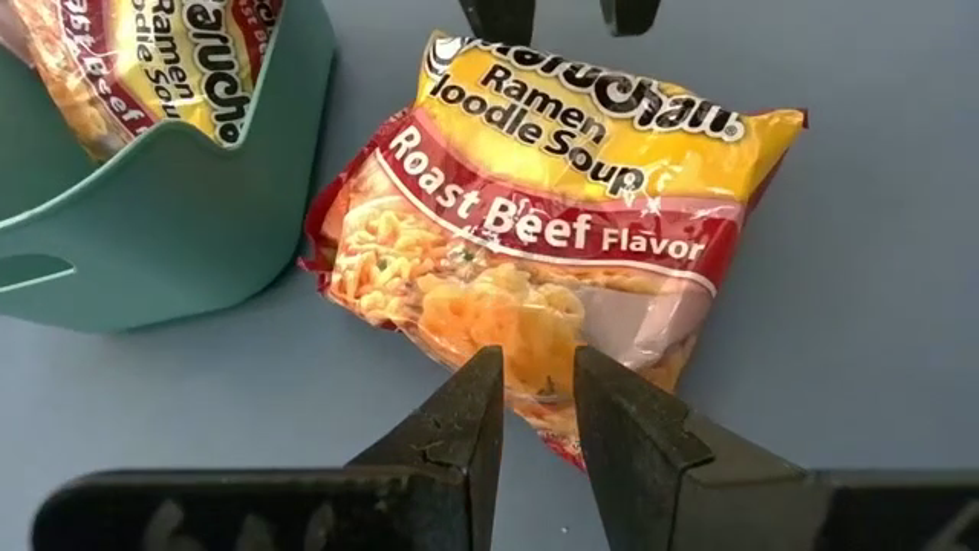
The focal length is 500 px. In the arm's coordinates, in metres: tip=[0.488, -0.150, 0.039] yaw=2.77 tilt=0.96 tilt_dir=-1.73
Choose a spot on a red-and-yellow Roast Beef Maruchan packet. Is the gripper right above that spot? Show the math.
Red-and-yellow Roast Beef Maruchan packet: at (525, 227)
Going straight down, the gripper lands at: (541, 370)
Gap right in the picture ≈ 0.000 m
Gap up in the picture ≈ 0.034 m
Picture right, in the arm's axes = (cos(yaw), sin(yaw)) = (cos(2.77), sin(2.77)) = (-0.932, 0.363)
Picture up, in the arm's axes = (-sin(yaw), cos(yaw)) = (-0.363, -0.932)
Move = gap right * picture right + gap up * picture up = 0.000 * (-0.932, 0.363) + 0.034 * (-0.363, -0.932) = (-0.012, -0.032) m
Goal = tip + move = (0.488, -0.150) + (-0.012, -0.032) = (0.476, -0.182) m
Distance to move = sqrt((-0.012)^2 + (-0.032)^2) = 0.034 m
Lined up (within 0.02 m)? 0.034 >= 0.02, so no
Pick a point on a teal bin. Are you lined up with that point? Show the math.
Teal bin: at (147, 238)
Going straight down, the gripper lands at: (541, 370)
Gap right in the picture ≈ -0.113 m
Gap up in the picture ≈ 0.047 m
Picture right, in the arm's axes = (cos(yaw), sin(yaw)) = (cos(2.77), sin(2.77)) = (-0.932, 0.363)
Picture up, in the arm's axes = (-sin(yaw), cos(yaw)) = (-0.363, -0.932)
Move = gap right * picture right + gap up * picture up = -0.113 * (-0.932, 0.363) + 0.047 * (-0.363, -0.932) = (0.088, -0.085) m
Goal = tip + move = (0.488, -0.150) + (0.088, -0.085) = (0.576, -0.235) m
Distance to move = sqrt(0.088^2 + (-0.085)^2) = 0.122 m
Lined up (within 0.02 m)? 0.122 >= 0.02, so no
